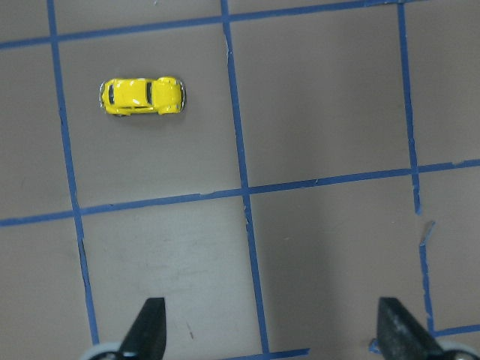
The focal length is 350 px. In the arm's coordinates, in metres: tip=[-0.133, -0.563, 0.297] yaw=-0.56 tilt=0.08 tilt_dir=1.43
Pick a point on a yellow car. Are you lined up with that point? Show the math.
Yellow car: at (124, 97)
Going straight down, the gripper lands at: (258, 215)
Error right in the picture ≈ -0.167 m
Error up in the picture ≈ 0.154 m
Picture right, in the arm's axes = (cos(yaw), sin(yaw)) = (cos(-0.56), sin(-0.56)) = (0.847, -0.531)
Picture up, in the arm's axes = (-sin(yaw), cos(yaw)) = (0.531, 0.847)
Move = error right * picture right + error up * picture up = -0.167 * (0.847, -0.531) + 0.154 * (0.531, 0.847) = (-0.060, 0.219) m
Target = tip + move = (-0.133, -0.563) + (-0.060, 0.219) = (-0.193, -0.344) m
Distance to move = sqrt((-0.060)^2 + 0.219^2) = 0.227 m
Lined up (within 0.02 m)? 0.227 >= 0.02, so no
